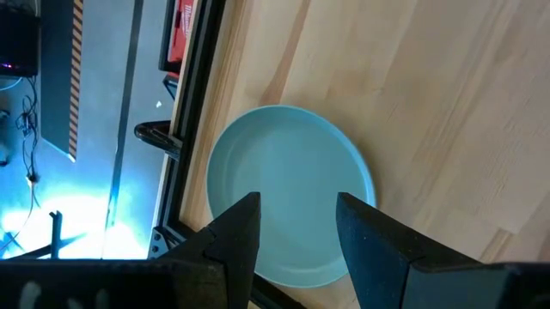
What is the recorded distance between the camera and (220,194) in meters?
0.328

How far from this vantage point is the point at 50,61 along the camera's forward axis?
2.047 meters

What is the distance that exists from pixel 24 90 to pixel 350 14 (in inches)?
119.62

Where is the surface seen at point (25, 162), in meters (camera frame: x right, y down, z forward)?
(-2.297, 0.051, 2.514)

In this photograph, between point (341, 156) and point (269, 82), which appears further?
point (269, 82)

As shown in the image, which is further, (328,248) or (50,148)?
(50,148)

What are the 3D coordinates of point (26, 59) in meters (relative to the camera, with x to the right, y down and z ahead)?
(-1.883, -0.733, 2.070)

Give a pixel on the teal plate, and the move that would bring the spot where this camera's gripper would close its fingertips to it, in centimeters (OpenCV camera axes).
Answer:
(289,172), offset (0.3, -0.3, 17.9)

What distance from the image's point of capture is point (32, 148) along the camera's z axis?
7.894 ft

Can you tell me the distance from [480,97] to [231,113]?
0.229m

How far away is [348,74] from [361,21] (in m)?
0.044

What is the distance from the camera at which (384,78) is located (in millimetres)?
233

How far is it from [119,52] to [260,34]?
5.747 feet

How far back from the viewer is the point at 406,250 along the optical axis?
0.208 ft

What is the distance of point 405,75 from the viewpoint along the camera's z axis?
0.738 feet

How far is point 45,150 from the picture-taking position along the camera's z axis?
2308mm

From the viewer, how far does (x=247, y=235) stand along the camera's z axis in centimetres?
7.5

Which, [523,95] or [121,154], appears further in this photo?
[121,154]
